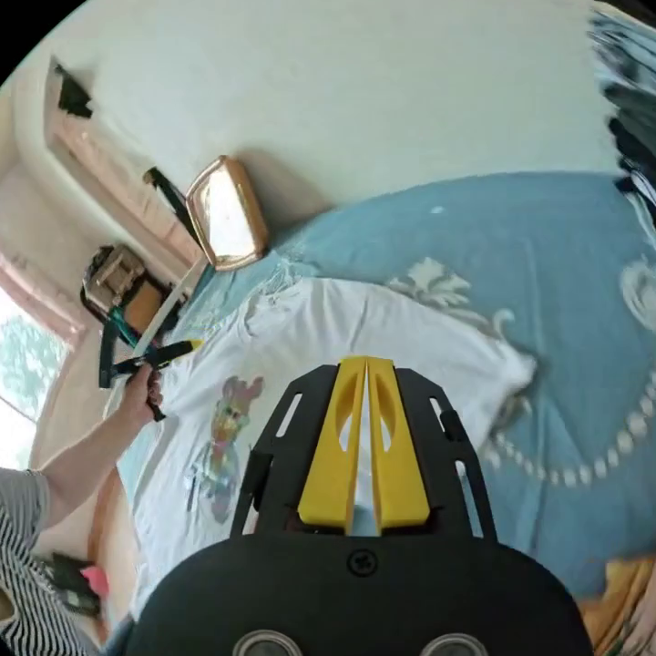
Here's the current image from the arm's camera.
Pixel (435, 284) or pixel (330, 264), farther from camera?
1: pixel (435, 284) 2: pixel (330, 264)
2
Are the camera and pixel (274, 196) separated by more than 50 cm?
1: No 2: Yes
2
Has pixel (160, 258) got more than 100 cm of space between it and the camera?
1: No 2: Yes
2
